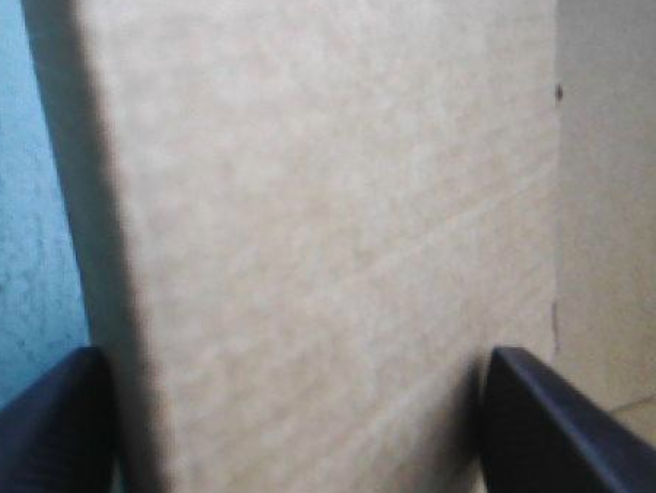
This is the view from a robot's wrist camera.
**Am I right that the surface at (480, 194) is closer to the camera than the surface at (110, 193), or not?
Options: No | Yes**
No

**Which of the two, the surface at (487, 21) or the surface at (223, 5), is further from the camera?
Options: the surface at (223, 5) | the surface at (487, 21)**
the surface at (487, 21)

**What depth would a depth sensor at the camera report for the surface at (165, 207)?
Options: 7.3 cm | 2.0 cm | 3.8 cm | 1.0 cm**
7.3 cm

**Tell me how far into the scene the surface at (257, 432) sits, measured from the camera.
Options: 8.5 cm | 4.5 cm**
8.5 cm

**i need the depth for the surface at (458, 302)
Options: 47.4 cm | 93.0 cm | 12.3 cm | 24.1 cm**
12.3 cm

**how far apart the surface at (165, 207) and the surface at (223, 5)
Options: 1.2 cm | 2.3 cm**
2.3 cm

